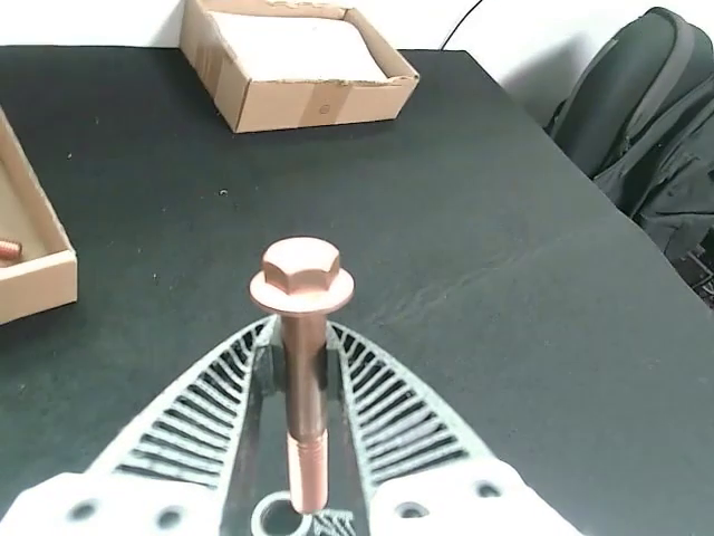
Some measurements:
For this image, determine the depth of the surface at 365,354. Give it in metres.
about 0.116 metres
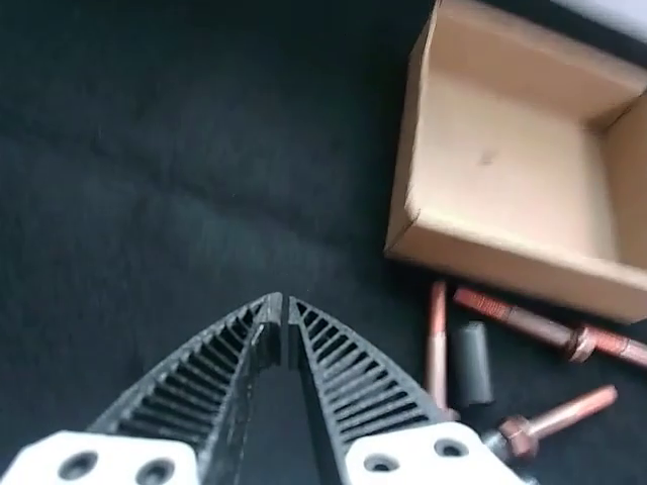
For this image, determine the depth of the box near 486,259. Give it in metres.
about 0.204 metres
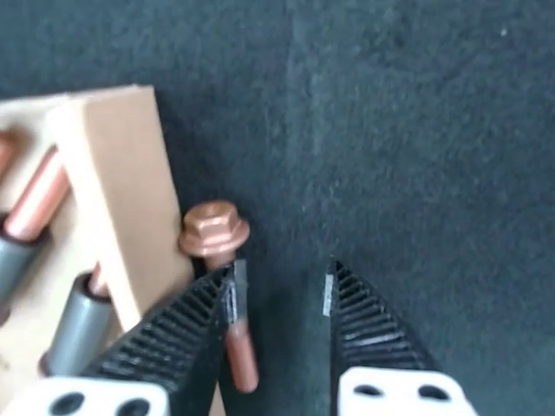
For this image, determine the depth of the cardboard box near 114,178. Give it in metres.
about 0.105 metres
